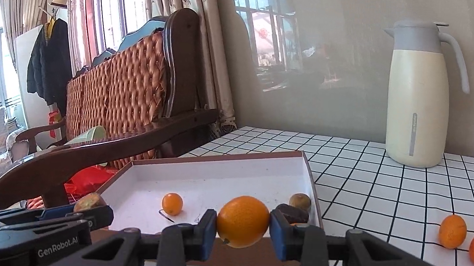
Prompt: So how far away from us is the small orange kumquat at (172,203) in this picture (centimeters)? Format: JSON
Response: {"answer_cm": 33.6}

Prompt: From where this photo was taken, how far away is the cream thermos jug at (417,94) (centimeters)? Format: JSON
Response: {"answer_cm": 33.4}

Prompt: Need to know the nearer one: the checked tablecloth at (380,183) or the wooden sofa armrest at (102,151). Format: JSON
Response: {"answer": "checked tablecloth"}

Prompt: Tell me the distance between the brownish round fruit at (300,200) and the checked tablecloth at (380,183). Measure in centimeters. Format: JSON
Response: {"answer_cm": 15.8}

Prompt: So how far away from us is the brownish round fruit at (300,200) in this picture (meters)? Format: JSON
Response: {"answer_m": 0.308}

